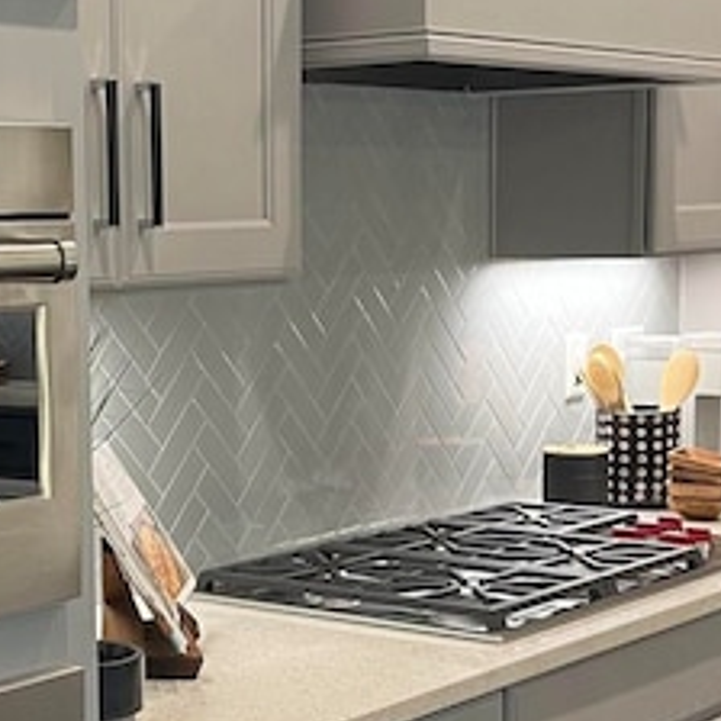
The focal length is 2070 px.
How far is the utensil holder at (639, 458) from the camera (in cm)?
381.1
